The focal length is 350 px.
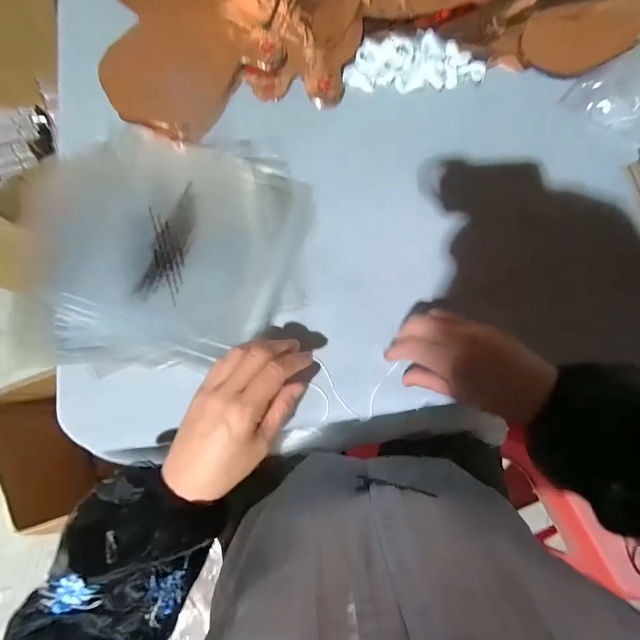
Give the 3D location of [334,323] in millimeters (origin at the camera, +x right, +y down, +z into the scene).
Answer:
(15, 3, 366)

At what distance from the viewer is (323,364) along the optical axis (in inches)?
13.95

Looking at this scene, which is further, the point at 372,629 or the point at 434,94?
the point at 434,94

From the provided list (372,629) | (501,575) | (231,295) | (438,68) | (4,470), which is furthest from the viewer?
(4,470)

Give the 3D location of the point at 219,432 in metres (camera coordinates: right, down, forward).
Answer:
(-0.075, 0.084, 0.263)

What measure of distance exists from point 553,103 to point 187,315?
0.493 m

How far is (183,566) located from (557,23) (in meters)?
0.737

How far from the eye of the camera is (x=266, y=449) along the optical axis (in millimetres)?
284

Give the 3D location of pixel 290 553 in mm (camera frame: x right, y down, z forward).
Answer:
(-22, 175, 265)

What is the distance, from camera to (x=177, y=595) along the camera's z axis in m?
0.261

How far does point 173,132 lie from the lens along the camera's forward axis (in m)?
0.400

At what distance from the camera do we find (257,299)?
1.195 feet

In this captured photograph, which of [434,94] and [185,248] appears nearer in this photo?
[185,248]

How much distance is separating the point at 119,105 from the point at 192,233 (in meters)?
0.183

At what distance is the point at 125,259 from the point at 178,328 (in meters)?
0.094

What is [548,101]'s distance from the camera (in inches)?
16.89

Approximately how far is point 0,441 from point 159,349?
63.9 centimetres

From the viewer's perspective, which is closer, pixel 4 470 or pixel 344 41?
pixel 344 41

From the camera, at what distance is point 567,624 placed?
180 millimetres

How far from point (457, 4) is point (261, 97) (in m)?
0.272

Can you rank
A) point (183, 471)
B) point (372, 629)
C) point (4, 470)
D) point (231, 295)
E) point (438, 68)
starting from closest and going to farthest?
point (372, 629) < point (183, 471) < point (231, 295) < point (438, 68) < point (4, 470)

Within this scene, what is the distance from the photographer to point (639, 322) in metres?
0.357

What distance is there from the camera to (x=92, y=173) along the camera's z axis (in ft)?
1.253
